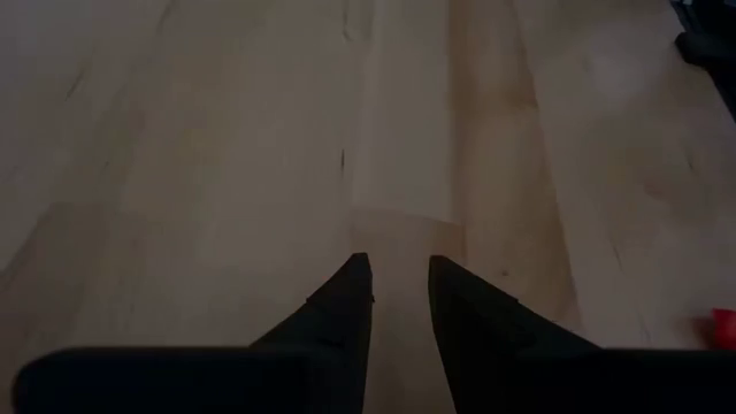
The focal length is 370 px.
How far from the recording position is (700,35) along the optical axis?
0.876 feet

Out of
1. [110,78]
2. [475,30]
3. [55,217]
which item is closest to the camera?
[55,217]

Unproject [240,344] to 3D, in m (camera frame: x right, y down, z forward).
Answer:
(-0.038, 0.039, 0.108)

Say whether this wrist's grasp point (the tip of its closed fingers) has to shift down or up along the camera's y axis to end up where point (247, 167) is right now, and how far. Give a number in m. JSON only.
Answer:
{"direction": "up", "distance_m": 0.035}

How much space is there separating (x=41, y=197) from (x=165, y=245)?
4.0cm

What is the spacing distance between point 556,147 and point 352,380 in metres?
0.158

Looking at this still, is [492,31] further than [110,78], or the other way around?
[492,31]

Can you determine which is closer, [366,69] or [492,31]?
[366,69]

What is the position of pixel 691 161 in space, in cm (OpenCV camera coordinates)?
(17.7, -2.7, 20.3)

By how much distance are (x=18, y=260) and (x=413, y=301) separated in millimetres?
117

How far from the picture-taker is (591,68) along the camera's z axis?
223 mm

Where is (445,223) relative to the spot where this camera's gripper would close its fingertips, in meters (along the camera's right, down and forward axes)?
(0.019, -0.014, 0.035)

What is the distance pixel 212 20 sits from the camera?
0.165 metres

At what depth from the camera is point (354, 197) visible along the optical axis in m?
0.140

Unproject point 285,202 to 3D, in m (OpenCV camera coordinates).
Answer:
(-0.030, -0.003, 0.132)

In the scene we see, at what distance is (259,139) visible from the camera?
5.59 inches

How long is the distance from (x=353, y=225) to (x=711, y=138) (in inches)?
9.08

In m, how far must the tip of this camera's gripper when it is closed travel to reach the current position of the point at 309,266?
0.034

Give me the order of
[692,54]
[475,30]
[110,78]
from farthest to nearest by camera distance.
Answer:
[692,54] > [475,30] > [110,78]

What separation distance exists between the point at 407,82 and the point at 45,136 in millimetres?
142

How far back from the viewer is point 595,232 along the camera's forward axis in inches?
6.37

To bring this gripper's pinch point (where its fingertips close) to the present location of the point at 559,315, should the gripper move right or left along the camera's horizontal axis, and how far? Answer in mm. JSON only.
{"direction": "right", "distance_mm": 60}

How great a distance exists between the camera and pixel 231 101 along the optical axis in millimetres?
147

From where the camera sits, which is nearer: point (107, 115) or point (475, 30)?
point (107, 115)

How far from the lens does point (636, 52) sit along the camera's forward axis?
24.6cm

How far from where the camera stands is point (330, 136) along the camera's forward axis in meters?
0.151

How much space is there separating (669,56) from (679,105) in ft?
0.170
